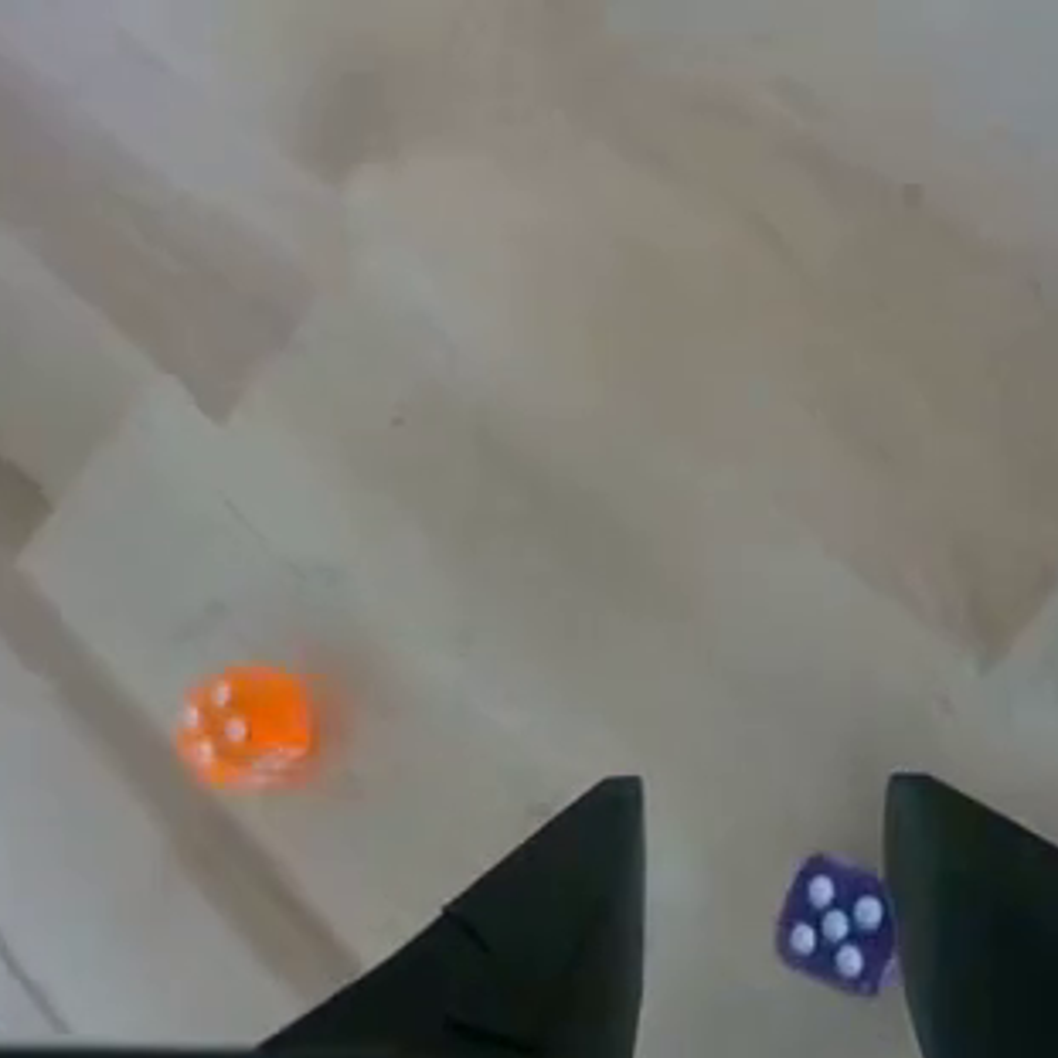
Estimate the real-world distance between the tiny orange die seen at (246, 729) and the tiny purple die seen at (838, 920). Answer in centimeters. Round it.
Around 9cm, point to point.
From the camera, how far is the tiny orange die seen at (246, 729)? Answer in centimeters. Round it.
Roughly 16cm from the viewpoint.
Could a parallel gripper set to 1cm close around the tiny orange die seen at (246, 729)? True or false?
False.
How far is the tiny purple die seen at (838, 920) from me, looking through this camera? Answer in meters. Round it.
Its depth is about 0.14m.
